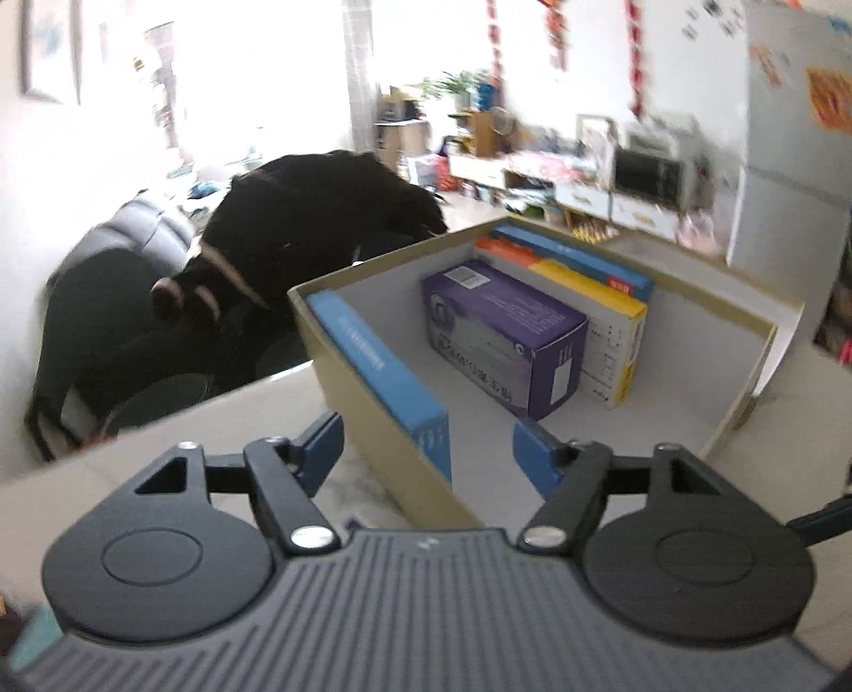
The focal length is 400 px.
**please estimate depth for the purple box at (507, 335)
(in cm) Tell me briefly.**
The z-distance from the camera to the purple box at (507, 335) is 29.0 centimetres.

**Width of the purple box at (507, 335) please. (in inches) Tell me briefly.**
The span of the purple box at (507, 335) from edge to edge is 3.8 inches.

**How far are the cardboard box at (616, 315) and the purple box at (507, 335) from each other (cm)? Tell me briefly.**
distance from the cardboard box at (616, 315) to the purple box at (507, 335) is roughly 8.5 centimetres

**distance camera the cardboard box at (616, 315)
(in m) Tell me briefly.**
The cardboard box at (616, 315) lies at roughly 0.273 metres from the camera.

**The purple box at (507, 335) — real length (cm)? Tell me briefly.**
The true length of the purple box at (507, 335), not its pixel size, is 16.0 centimetres.

